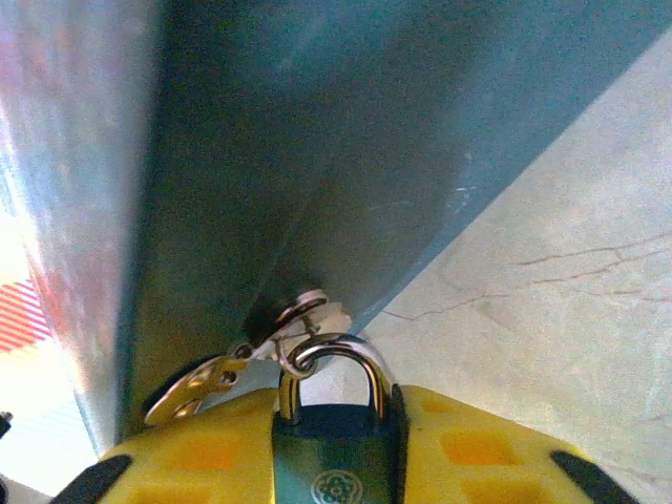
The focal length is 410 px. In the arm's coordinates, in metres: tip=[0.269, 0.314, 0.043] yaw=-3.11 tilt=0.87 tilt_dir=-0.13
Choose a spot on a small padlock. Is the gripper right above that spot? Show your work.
Small padlock: pixel (333, 424)
Spot straight below the gripper: (427, 354)
Offset right in the image ≈ 0.007 m, after correcting for the viewing angle (in raw pixels, the point is left of the landing spot)
Offset up in the image ≈ 0.005 m, after correcting for the viewing angle (in raw pixels, the point is below the landing spot)
Image right, in the arm's axes = (cos(yaw), sin(yaw)) = (cos(-3.11), sin(-3.11)) = (-1.000, -0.032)
Image up, in the arm's axes = (-sin(yaw), cos(yaw)) = (0.032, -1.000)
Move = offset right × image right + offset up × image up = 0.007 × (-1.000, -0.032) + 0.005 × (0.032, -1.000) = (-0.007, -0.005) m
New position = tip + move = (0.269, 0.314) + (-0.007, -0.005) = (0.262, 0.309) m
Distance to move = √((-0.007)² + (-0.005)²) = 0.009 m
Lined up (within 0.02 m)? 0.009 < 0.02, so yes
